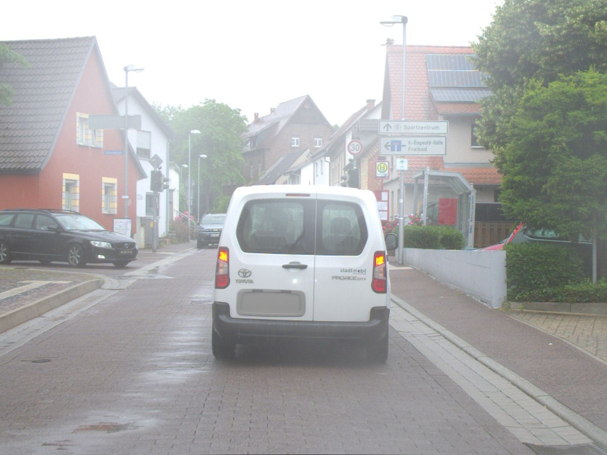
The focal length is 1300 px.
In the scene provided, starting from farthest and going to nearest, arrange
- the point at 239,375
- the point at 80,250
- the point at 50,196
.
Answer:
the point at 50,196 > the point at 80,250 > the point at 239,375

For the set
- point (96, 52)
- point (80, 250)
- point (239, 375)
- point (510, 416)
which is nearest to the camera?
point (510, 416)

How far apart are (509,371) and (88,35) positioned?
3874 centimetres

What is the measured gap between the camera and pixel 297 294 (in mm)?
12297

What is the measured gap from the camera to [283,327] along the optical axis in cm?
1234

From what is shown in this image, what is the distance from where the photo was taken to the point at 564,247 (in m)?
19.9

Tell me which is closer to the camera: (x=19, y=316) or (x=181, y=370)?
(x=181, y=370)

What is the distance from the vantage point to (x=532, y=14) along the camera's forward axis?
3555 cm

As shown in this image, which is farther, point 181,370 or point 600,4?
point 600,4

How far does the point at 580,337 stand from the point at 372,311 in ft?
14.7

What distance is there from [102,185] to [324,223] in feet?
123

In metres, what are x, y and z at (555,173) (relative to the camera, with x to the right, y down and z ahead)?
(3.98, -0.84, 20.53)

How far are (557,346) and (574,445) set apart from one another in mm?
6140

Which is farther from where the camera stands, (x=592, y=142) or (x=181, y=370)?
(x=592, y=142)

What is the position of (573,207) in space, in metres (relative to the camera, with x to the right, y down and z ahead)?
(4.04, -0.29, 19.54)

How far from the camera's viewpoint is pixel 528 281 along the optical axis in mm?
19967

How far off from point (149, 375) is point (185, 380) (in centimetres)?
34

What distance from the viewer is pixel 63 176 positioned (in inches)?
1821

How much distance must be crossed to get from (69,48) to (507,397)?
40.7m

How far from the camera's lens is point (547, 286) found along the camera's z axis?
19821mm

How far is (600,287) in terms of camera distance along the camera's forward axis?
19.6m

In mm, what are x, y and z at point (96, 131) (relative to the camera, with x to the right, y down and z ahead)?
(-7786, -3615, 48945)

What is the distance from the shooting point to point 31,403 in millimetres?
10630
